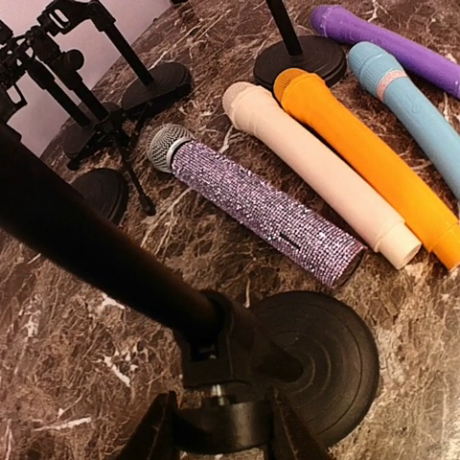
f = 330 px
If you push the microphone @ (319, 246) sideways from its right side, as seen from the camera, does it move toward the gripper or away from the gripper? toward the gripper
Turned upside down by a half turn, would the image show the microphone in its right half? no
